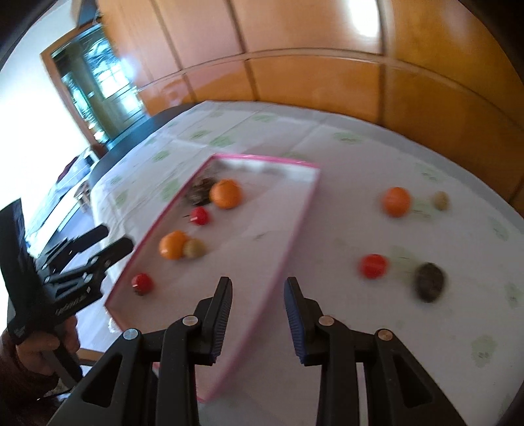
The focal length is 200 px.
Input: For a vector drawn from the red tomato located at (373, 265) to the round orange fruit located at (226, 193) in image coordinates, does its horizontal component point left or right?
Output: Left.
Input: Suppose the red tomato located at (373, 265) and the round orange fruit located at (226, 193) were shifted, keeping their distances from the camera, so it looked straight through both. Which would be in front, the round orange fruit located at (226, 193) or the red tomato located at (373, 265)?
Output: The red tomato.
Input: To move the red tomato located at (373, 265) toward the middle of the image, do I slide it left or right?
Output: Left.
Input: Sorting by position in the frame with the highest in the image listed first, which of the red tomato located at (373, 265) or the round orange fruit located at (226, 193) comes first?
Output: The round orange fruit.
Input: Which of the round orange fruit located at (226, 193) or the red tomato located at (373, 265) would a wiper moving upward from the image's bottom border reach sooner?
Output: The red tomato.
